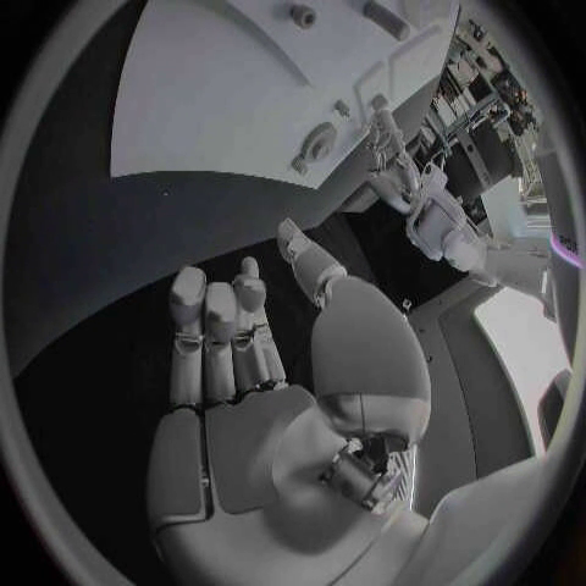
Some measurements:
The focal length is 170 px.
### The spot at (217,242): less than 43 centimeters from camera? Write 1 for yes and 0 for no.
1

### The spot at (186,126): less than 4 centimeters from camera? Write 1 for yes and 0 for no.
0

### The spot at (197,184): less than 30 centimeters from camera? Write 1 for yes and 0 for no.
1

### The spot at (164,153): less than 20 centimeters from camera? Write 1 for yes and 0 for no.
1

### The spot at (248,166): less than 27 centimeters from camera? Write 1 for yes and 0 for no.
1

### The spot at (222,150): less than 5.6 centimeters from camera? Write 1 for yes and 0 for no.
0

